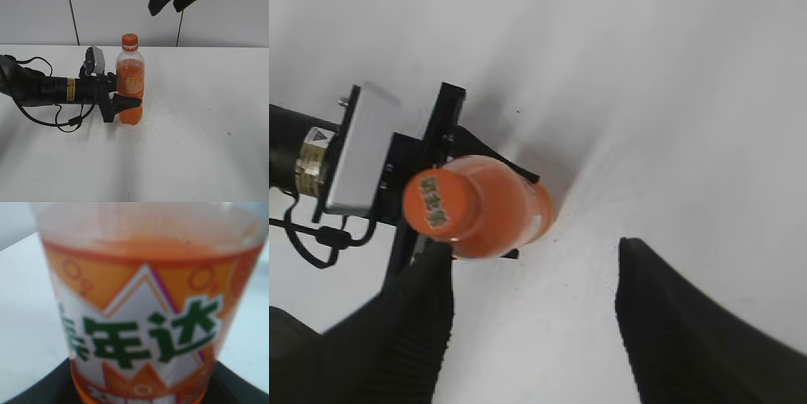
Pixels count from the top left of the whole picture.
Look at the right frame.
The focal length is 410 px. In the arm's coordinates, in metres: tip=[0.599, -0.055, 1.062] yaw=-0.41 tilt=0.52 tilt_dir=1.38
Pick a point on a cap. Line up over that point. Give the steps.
Cap: at (439, 201)
Spot straight below the gripper: (565, 234)
Gap right in the picture ≈ -0.046 m
Gap up in the picture ≈ 0.024 m
Picture right, in the arm's axes = (cos(yaw), sin(yaw)) = (cos(-0.41), sin(-0.41)) = (0.917, -0.399)
Picture up, in the arm's axes = (-sin(yaw), cos(yaw)) = (0.399, 0.917)
Move = gap right × picture right + gap up × picture up = -0.046 × (0.917, -0.399) + 0.024 × (0.399, 0.917) = (-0.033, 0.040) m
Target = tip + move = (0.599, -0.055) + (-0.033, 0.040) = (0.566, -0.015) m
Distance to move = √((-0.033)² + 0.040²) = 0.052 m
Lined up already (within 0.02 m)? 0.052 ≥ 0.02, so no
